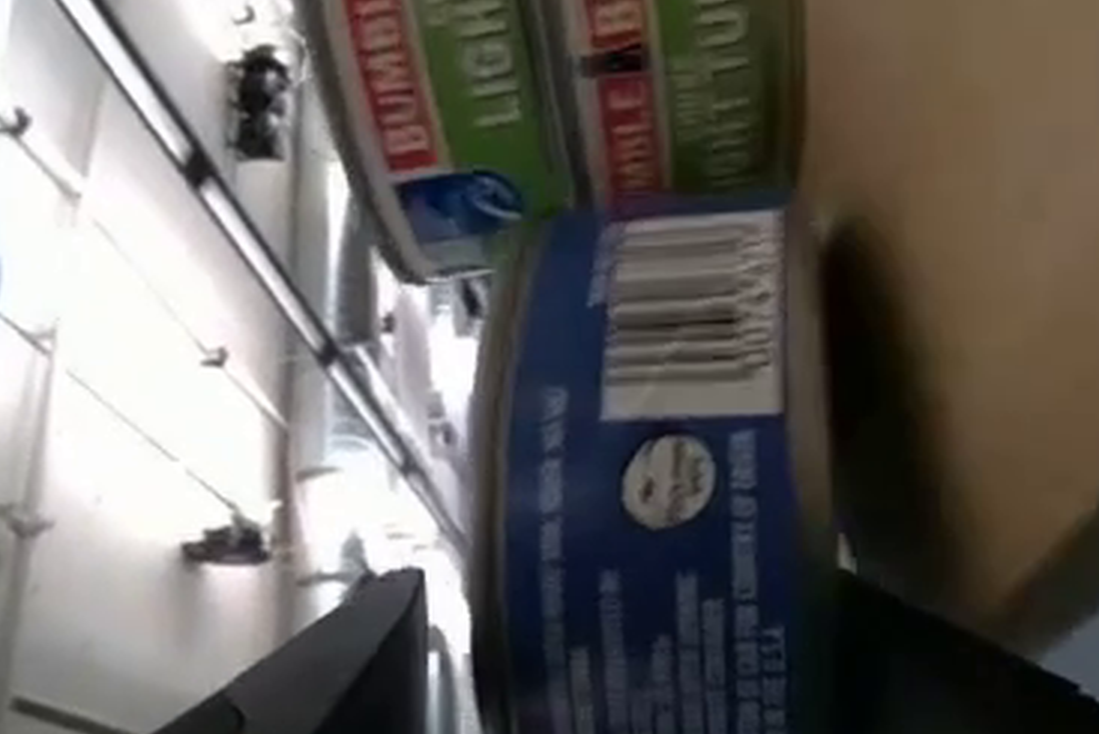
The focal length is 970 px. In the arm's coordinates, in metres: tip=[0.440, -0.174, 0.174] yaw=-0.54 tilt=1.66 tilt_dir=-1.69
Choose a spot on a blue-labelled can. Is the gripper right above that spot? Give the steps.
Blue-labelled can: at (657, 546)
Spot straight below the gripper: (914, 557)
Gap right in the picture: about -0.015 m
Gap up in the picture: about 0.006 m
Picture right, in the arm's axes = (cos(yaw), sin(yaw)) = (cos(-0.54), sin(-0.54)) = (0.858, -0.514)
Picture up, in the arm's axes = (-sin(yaw), cos(yaw)) = (0.514, 0.858)
Move = gap right * picture right + gap up * picture up = -0.015 * (0.858, -0.514) + 0.006 * (0.514, 0.858) = (-0.010, 0.013) m
Target = tip + move = (0.440, -0.174) + (-0.010, 0.013) = (0.430, -0.161) m
Distance to move = sqrt((-0.010)^2 + 0.013^2) = 0.016 m
Lined up (within 0.02 m)? 0.016 < 0.02, so yes
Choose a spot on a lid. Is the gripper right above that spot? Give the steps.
Lid: at (495, 633)
Spot straight below the gripper: (914, 557)
Gap right in the picture: about -0.009 m
Gap up in the picture: about 0.009 m (measured parallel to the ground, though from here the point appears below the landing spot)
Picture right, in the arm's axes = (cos(yaw), sin(yaw)) = (cos(-0.54), sin(-0.54)) = (0.858, -0.514)
Picture up, in the arm's axes = (-sin(yaw), cos(yaw)) = (0.514, 0.858)
Move = gap right * picture right + gap up * picture up = -0.009 * (0.858, -0.514) + 0.009 * (0.514, 0.858) = (-0.003, 0.012) m
Target = tip + move = (0.440, -0.174) + (-0.003, 0.012) = (0.437, -0.162) m
Distance to move = sqrt((-0.003)^2 + 0.012^2) = 0.012 m
Lined up (within 0.02 m)? 0.012 < 0.02, so yes
